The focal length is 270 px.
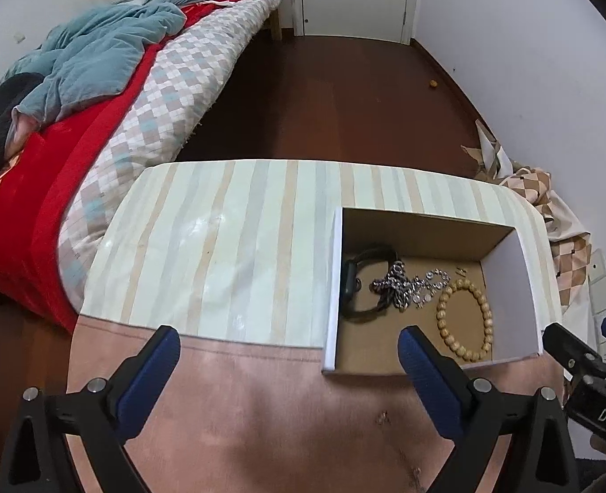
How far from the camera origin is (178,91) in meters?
0.425

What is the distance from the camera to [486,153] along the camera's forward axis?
67.3 cm

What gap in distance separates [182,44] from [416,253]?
28.68 inches

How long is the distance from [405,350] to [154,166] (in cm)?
38.1

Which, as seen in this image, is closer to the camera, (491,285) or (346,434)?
(346,434)

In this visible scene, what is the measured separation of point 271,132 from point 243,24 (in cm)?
46.6

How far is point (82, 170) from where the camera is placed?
0.913ft

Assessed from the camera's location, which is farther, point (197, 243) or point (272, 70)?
point (272, 70)

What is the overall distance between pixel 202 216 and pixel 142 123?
0.802 ft

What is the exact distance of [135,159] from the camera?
0.336 m

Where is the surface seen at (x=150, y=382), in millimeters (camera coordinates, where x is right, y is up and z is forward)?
(-53, -48, 76)

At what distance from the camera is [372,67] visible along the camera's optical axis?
1.370 m

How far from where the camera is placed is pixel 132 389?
0.063 meters

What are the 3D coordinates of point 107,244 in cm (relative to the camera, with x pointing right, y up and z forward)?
(-24.1, 0.4, 27.2)

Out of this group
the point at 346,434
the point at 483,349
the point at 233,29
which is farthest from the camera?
the point at 233,29

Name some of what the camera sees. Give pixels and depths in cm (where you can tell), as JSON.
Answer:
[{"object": "wooden bead bracelet", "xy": [465, 314]}, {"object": "open cardboard box", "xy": [511, 299], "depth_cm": 19.6}, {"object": "striped cloth", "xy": [215, 241], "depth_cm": 27.3}, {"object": "black watch", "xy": [357, 285]}]

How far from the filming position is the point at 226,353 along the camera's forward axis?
22.0cm

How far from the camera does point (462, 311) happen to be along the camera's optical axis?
23.3 cm
